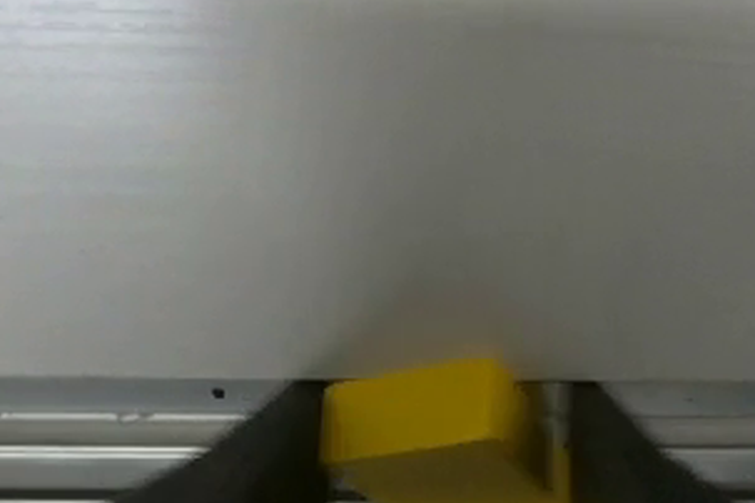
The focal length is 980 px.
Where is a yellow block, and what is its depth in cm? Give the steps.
Location: (439, 441)
Opposite edges: (340, 475), (545, 446)
Size in the image = sqrt((545 - 340)**2 + (475 - 446)**2) = 207 px
Physical size ~ 2.9 cm
Distance from the camera = focal length * physical size / size in the image = 980 * 2.9 / 207 = 13.7 cm
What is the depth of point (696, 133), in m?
0.113
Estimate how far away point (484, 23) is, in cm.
10.4
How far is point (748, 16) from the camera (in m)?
0.104
